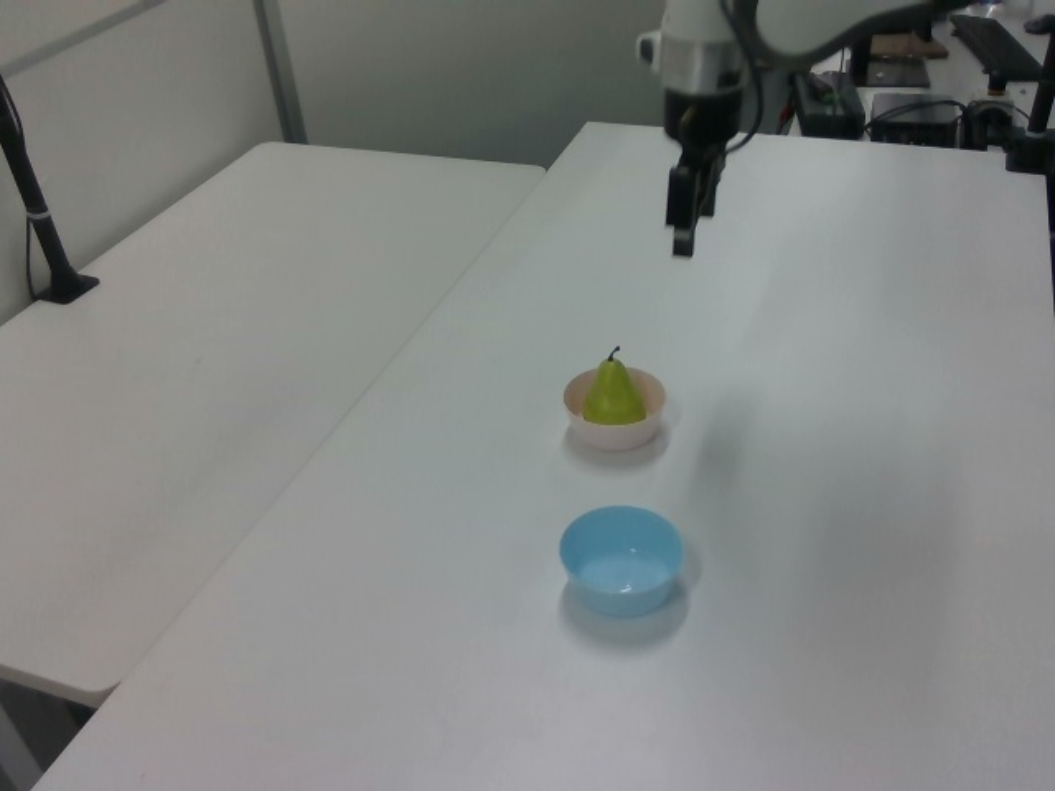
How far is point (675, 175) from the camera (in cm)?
97.6
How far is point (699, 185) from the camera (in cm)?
101.8
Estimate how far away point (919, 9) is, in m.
0.79
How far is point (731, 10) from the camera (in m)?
0.90
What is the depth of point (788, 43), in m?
0.81
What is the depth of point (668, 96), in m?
0.98
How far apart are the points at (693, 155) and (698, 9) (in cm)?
14.2
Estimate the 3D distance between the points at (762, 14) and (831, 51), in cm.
6.7
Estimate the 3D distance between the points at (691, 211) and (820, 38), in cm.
22.3
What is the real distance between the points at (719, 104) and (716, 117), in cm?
1.3
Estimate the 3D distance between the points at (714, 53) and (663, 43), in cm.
5.4
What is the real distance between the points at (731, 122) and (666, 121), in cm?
6.3
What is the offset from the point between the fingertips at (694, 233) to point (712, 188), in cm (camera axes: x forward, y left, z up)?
1.0, -2.1, 5.0
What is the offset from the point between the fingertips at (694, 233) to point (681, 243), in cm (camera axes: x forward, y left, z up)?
-5.1, 2.2, -1.8
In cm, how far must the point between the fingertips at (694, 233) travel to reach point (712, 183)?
5.9
